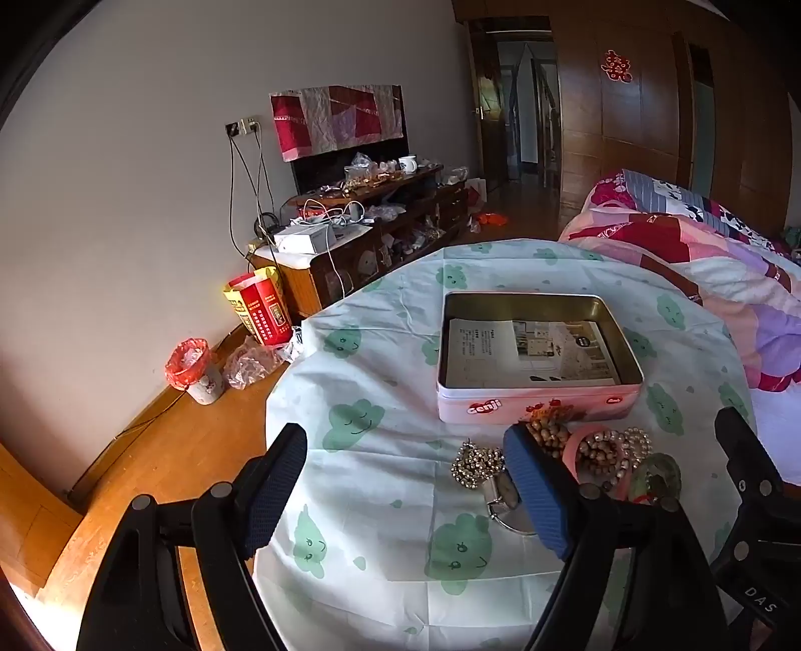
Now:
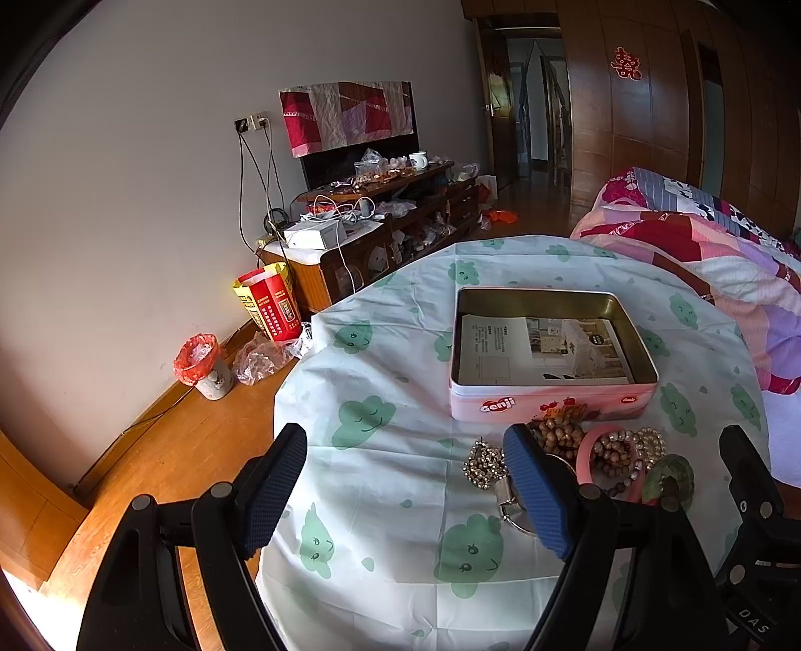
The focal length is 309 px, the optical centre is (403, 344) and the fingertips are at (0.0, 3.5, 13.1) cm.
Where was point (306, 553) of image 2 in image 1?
[299, 553]
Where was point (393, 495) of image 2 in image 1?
[384, 495]
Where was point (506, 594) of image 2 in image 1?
[496, 591]
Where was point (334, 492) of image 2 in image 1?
[326, 493]
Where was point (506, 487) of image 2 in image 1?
[492, 486]
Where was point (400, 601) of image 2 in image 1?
[392, 598]
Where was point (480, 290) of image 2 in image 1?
[468, 294]
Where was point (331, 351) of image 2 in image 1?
[321, 355]
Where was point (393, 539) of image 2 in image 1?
[384, 538]
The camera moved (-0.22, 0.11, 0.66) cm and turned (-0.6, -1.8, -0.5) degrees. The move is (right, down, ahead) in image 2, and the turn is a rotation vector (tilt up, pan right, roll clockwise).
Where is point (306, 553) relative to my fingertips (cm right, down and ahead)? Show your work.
In image 1: (299, 553)
Lens distortion: too large to triangulate
Depth by eye ≈ 20.3 cm
Right of the camera ≈ -8.1 cm
Down from the camera ≈ 17.2 cm
From the fingertips = (right, down, depth) - fingertips = (-8.1, 17.2, 20.3) - (0.0, 3.5, 13.1) = (-8.1, 13.7, 7.2) cm
Is that point where the fingertips would close? no
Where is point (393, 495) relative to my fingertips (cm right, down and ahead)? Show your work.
In image 1: (384, 495)
Lens distortion: small
Without the rotation = (384, 495) rotated by (0.6, 1.8, 0.5) degrees = (393, 491)
Disparity in y = 491 - 495 = -4 px, too small to triangulate
Depth by eye ≈ 21.3 cm
Right of the camera ≈ -0.8 cm
Down from the camera ≈ 11.3 cm
From the fingertips = (right, down, depth) - fingertips = (-0.8, 11.3, 21.3) - (0.0, 3.5, 13.1) = (-0.8, 7.8, 8.2) cm
Is that point where the fingertips would close? no
